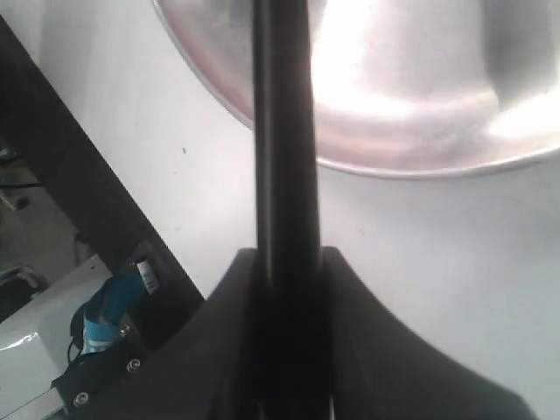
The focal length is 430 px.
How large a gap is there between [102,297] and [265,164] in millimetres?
475

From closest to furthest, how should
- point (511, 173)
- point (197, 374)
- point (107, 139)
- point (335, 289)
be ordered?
point (197, 374) → point (335, 289) → point (511, 173) → point (107, 139)

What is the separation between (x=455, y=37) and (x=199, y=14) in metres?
0.12

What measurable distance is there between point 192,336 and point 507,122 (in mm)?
106

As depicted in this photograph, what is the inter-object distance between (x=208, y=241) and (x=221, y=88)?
9.7cm

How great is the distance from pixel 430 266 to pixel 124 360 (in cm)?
27.4

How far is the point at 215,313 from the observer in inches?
3.42

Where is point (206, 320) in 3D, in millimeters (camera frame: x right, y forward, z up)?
(-14, 84, -25)

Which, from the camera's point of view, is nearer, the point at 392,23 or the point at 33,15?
the point at 392,23

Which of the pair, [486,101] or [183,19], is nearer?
[486,101]

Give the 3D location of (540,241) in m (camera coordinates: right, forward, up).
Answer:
(0.080, 0.134, -0.015)

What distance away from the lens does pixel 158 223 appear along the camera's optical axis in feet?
0.96

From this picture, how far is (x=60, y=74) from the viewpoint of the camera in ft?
1.14

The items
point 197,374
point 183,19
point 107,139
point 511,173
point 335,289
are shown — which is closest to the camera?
point 197,374

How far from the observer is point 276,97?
0.349 feet

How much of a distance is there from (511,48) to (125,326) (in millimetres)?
336

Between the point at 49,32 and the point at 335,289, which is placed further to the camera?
the point at 49,32

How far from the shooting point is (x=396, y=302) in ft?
0.56

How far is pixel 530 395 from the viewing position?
14.6 centimetres

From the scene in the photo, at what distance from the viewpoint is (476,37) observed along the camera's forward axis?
5.00 inches

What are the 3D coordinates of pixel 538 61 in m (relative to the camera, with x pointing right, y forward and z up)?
(0.071, 0.118, 0.035)

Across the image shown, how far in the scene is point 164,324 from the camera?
34.7 centimetres

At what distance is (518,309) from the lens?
0.468ft
